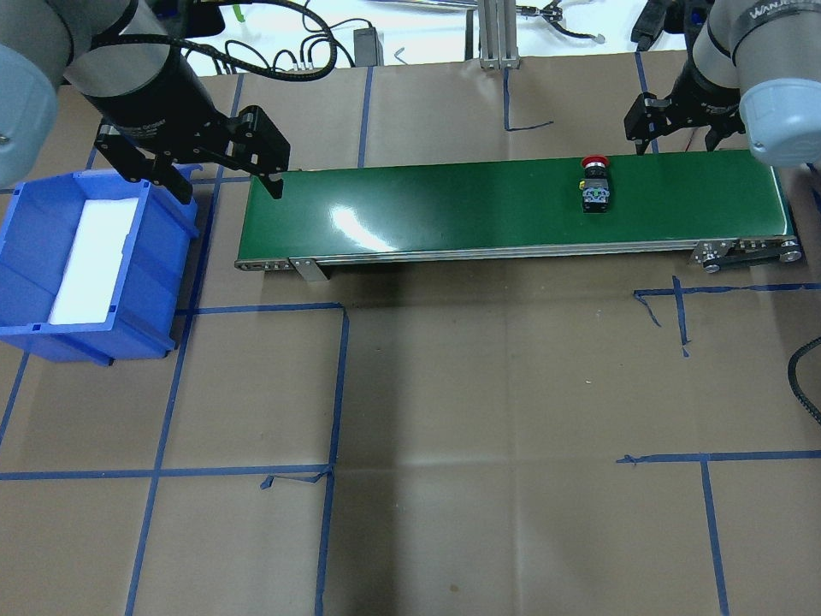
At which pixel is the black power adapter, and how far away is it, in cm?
(369, 49), 121.0 cm
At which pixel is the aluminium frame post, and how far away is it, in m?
(498, 31), 0.995 m
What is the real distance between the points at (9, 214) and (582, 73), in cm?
90.7
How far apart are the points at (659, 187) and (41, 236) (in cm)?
91.2
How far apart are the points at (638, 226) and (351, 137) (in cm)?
52.0
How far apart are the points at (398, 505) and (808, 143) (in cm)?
61.6
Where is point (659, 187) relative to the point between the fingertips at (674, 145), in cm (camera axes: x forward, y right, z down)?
10.1, 0.9, 3.4
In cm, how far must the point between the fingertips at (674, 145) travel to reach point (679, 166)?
11.8
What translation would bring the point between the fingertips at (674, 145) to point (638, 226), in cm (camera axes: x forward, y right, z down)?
7.3, -2.9, 9.4
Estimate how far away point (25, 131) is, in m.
0.294
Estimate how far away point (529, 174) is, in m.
0.894
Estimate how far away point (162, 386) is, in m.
0.862
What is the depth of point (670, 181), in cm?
87.1
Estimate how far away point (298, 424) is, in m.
0.826
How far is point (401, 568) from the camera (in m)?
0.742
